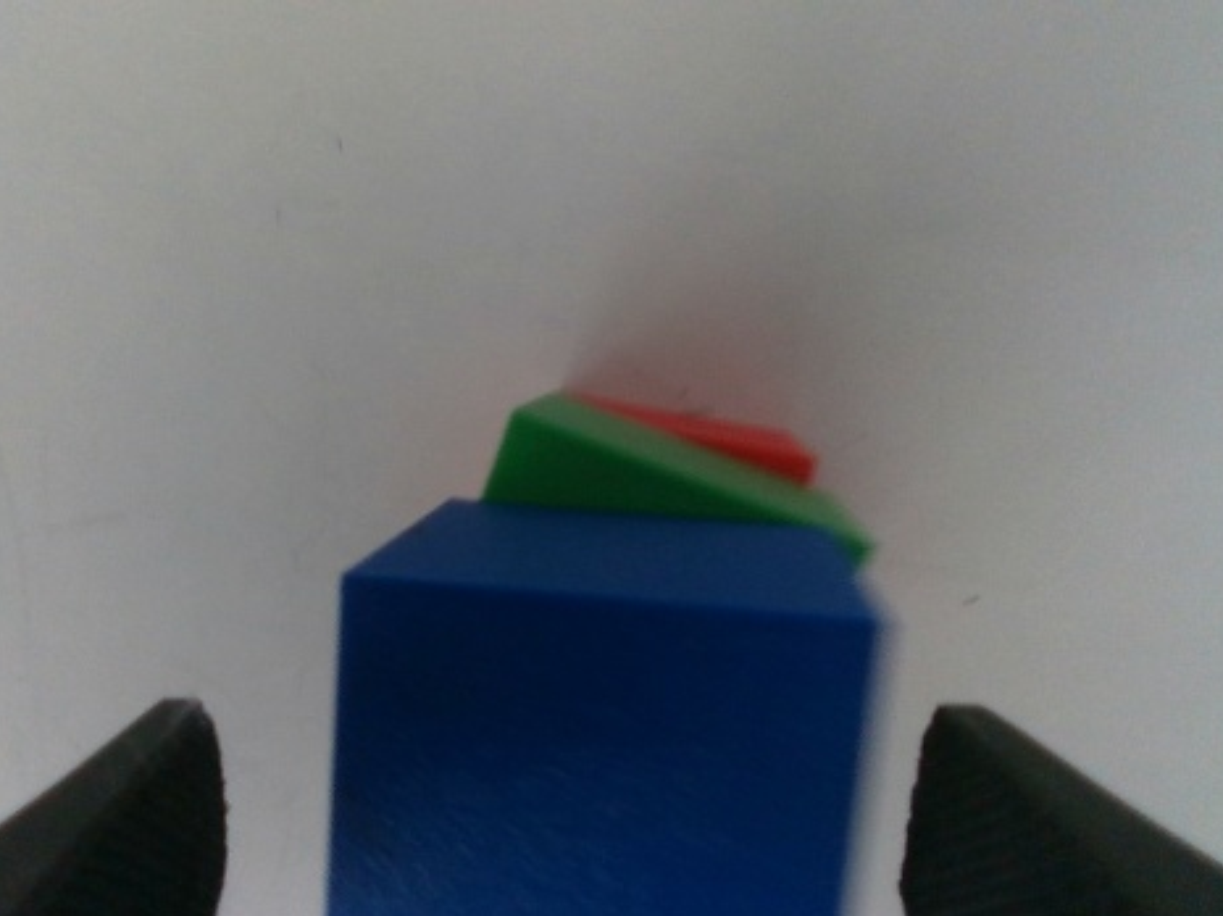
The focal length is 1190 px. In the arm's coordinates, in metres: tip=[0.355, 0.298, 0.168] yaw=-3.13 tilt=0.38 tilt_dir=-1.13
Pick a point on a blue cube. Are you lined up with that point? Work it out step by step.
Blue cube: at (603, 738)
Where the gripper would land: (571, 761)
Offset right in the picture ≈ 0.003 m
Offset up in the picture ≈ 0.003 m
Picture right, in the arm's axes = (cos(yaw), sin(yaw)) = (cos(-3.13), sin(-3.13)) = (-1.000, -0.012)
Picture up, in the arm's axes = (-sin(yaw), cos(yaw)) = (0.012, -1.000)
Move = offset right × picture right + offset up × picture up = 0.003 × (-1.000, -0.012) + 0.003 × (0.012, -1.000) = (-0.003, -0.003) m
Goal = tip + move = (0.355, 0.298) + (-0.003, -0.003) = (0.352, 0.295) m
Length of the move = √((-0.003)² + (-0.003)²) = 0.004 m
Lined up (within 0.02 m)? 0.004 < 0.02, so yes
